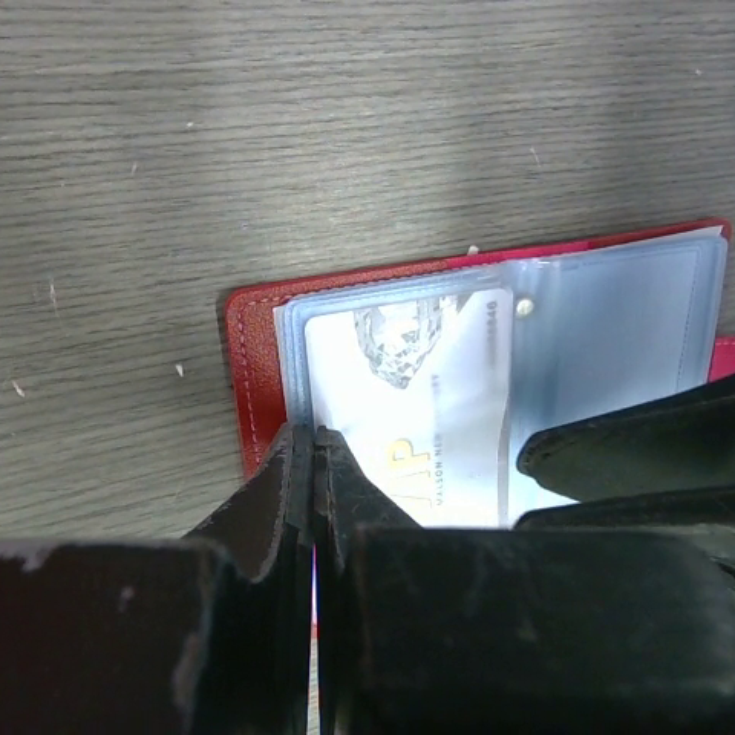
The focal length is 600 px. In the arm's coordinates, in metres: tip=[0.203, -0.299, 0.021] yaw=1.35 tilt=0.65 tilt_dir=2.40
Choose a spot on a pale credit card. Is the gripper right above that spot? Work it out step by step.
Pale credit card: at (409, 375)
Spot straight below the gripper: (299, 430)
Offset right in the image ≈ 0.029 m
Offset up in the image ≈ 0.014 m
Image right, in the arm's axes = (cos(yaw), sin(yaw)) = (cos(1.35), sin(1.35)) = (0.219, 0.976)
Image up, in the arm's axes = (-sin(yaw), cos(yaw)) = (-0.976, 0.219)
Move = offset right · image right + offset up · image up = 0.029 · (0.219, 0.976) + 0.014 · (-0.976, 0.219) = (-0.007, 0.031) m
Target = tip + move = (0.203, -0.299) + (-0.007, 0.031) = (0.196, -0.268) m
Length of the move = √((-0.007)² + 0.031²) = 0.032 m
Lined up (within 0.02 m)? 0.032 ≥ 0.02, so no
